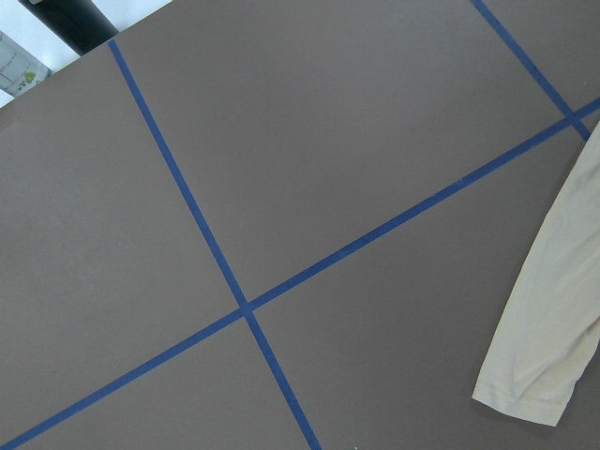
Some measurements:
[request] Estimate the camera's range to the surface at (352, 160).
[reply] 48.5 centimetres
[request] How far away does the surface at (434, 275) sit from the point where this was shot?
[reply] 44.7 centimetres
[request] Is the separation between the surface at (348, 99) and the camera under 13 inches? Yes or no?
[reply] No
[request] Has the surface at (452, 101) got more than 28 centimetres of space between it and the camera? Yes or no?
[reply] Yes
